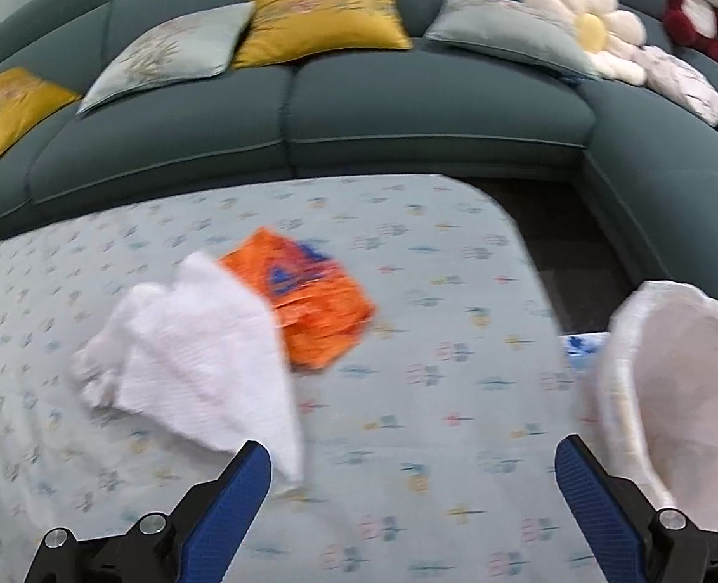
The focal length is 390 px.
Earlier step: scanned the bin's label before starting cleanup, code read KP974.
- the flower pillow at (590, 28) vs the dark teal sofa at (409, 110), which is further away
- the flower pillow
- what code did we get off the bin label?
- The code on the bin label was KP974.
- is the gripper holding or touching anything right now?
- Nothing, the jaws are open and empty
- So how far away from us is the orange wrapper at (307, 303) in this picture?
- roughly 27.5 cm
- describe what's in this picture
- An open gripper is over a patterned tablecloth with a crumpled white cloth or tissue and an orange wrapper on it, with a lined bin at the right and a teal sofa with cushions behind.
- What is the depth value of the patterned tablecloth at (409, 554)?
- roughly 18.5 cm
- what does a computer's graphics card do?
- It renders images and video so they can be shown on a display.
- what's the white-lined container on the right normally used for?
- It looks like a trash bin, which is normally used for collecting rubbish.
